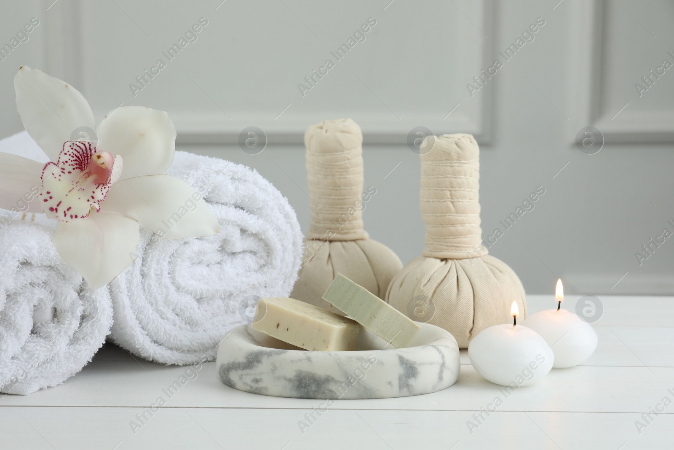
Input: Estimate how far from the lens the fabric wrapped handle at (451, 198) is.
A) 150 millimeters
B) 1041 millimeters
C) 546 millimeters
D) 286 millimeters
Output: C
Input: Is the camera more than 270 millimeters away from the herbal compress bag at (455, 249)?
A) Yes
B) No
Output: A
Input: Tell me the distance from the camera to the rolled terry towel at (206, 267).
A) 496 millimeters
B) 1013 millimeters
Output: A
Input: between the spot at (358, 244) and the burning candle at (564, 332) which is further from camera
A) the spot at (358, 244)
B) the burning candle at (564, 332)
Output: A
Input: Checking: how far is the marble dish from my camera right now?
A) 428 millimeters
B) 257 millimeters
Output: A
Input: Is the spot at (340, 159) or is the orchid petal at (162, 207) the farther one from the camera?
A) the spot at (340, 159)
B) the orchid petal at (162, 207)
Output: A
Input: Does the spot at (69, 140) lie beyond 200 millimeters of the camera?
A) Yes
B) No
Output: A
